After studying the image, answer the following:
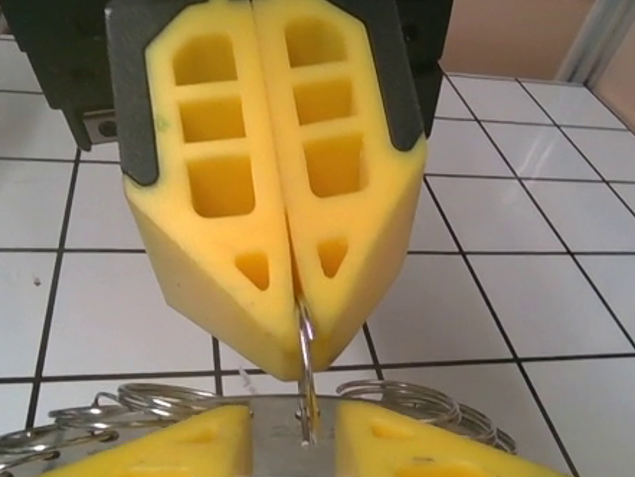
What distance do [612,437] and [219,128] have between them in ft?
1.174

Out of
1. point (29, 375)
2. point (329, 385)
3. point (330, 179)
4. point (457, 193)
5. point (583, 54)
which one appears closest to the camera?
point (330, 179)

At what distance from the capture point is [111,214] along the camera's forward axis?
0.408 meters

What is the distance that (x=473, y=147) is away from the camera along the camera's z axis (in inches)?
22.84

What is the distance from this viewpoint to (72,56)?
0.125 m

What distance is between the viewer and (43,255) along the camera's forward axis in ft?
1.207

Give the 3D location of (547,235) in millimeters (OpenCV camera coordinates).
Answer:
(196, -3, 497)

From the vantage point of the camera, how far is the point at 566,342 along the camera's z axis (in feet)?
1.350

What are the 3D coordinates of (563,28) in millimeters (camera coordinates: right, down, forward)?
(322, -276, 755)

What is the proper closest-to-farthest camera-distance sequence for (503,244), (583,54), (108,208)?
1. (108,208)
2. (503,244)
3. (583,54)

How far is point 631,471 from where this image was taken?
0.346 m

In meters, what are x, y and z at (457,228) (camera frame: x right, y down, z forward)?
(0.115, -0.009, 0.479)

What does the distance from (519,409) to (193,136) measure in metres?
0.325

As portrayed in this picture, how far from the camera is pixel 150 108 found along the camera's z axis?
94 millimetres

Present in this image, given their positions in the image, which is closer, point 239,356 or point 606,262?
point 239,356

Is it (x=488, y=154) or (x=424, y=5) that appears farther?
(x=488, y=154)

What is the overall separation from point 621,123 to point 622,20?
14.8 centimetres

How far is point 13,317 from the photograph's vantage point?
32.9cm

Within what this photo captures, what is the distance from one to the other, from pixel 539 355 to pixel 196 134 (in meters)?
0.358

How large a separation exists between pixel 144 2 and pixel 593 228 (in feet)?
1.648

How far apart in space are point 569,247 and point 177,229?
46.7cm

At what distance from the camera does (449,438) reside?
7.8 cm
